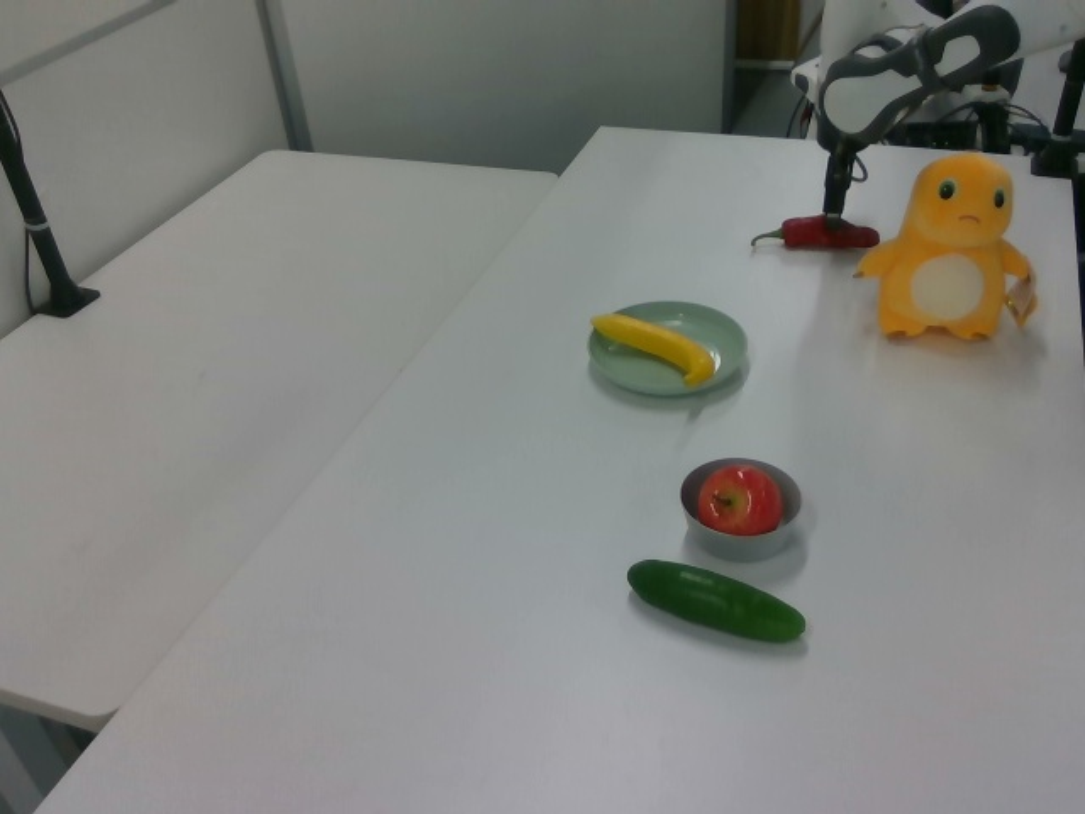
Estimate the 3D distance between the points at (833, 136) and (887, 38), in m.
0.183
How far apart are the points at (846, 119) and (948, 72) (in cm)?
13.7
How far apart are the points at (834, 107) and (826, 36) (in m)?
0.127
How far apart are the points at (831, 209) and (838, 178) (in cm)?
4.9
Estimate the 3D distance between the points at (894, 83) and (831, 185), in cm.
26.1
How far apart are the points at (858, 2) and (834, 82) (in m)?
0.108
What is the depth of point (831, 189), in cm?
140.4
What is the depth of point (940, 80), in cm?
110.7
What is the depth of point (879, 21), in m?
1.232
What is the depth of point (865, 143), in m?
1.388
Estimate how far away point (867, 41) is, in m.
1.255
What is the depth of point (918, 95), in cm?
113.7
